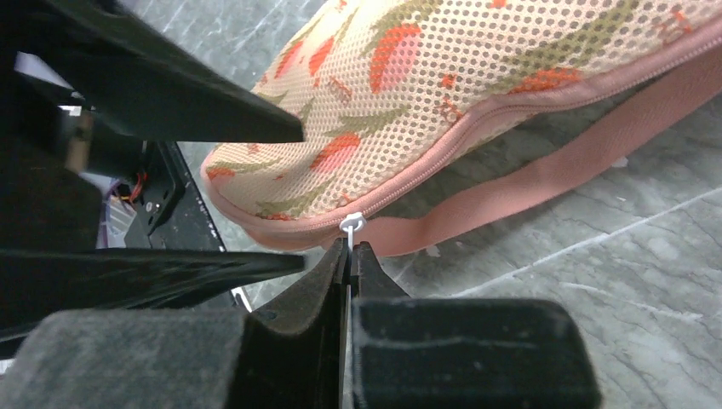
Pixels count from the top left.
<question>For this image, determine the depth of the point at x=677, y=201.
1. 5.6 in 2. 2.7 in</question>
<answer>1</answer>
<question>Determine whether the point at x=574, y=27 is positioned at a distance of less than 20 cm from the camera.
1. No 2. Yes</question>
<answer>2</answer>
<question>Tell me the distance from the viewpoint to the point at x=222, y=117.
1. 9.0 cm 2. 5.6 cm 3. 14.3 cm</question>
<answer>3</answer>
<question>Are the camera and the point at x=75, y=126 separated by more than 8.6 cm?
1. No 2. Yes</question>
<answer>2</answer>
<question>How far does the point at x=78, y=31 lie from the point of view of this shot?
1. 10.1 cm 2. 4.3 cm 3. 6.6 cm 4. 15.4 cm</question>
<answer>1</answer>
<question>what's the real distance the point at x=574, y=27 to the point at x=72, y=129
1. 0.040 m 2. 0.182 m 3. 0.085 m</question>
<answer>2</answer>
